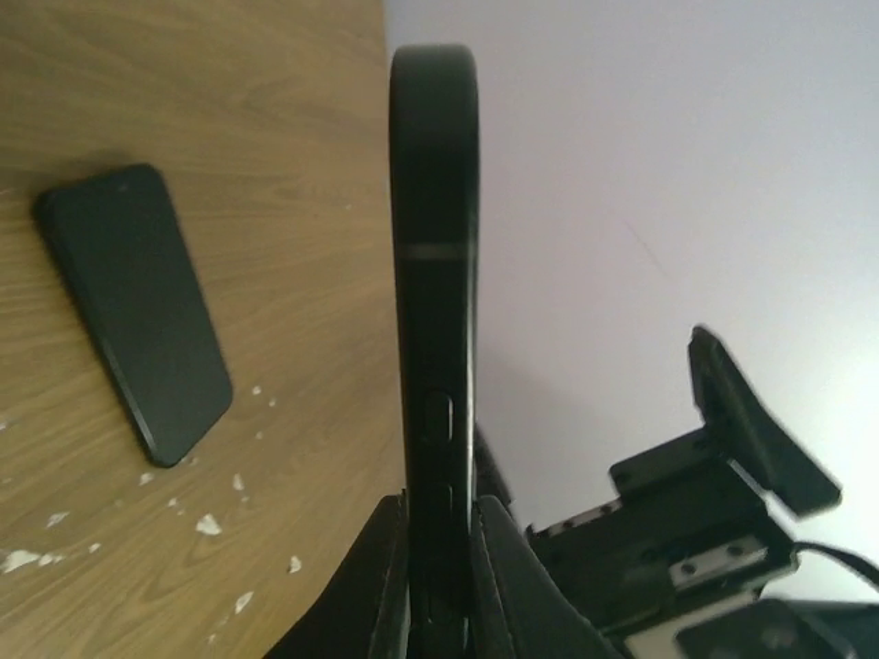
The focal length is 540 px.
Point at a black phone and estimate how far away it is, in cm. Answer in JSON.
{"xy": [107, 227], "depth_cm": 23.9}
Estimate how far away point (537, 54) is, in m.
0.643
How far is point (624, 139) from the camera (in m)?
0.644
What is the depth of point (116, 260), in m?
0.243
